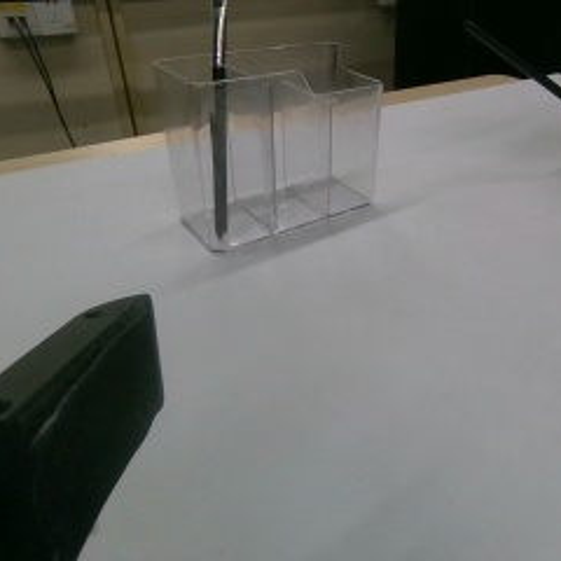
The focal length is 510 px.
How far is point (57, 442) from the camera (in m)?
0.061
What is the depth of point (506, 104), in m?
0.583
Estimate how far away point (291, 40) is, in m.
1.618
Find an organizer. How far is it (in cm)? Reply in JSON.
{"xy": [298, 106], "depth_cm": 28.7}
